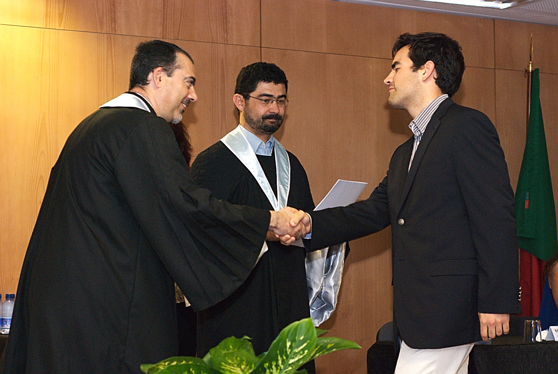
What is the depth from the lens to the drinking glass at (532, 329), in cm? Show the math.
Opposite edges: (532, 319), (532, 342)
Physical size parallel to the image plane ≈ 10.5 cm
Apparent size = 342 - 319 = 23 px
Focal length ≈ 610 px
Distance from the camera = focal length · physical size / apparent size = 610 · 10.5 / 23 = 278.5 cm
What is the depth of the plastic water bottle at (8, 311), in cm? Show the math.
Opposite edges: (9, 294), (4, 327)
Physical size parallel to the image plane ≈ 18.3 cm
Apparent size = √((9 - 4)² + (327 - 294)²) = 33 px
Distance from the camera = focal length · physical size / apparent size = 610 · 18.3 / 33 = 338.3 cm
